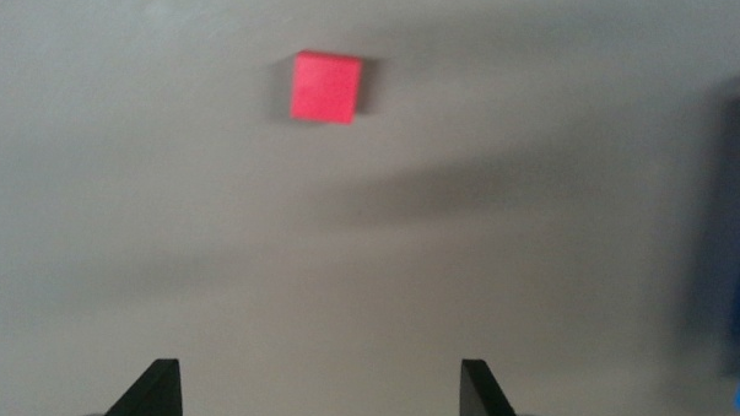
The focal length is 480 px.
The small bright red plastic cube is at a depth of 27 centimeters.
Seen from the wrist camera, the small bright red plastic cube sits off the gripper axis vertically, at 13 centimeters up.
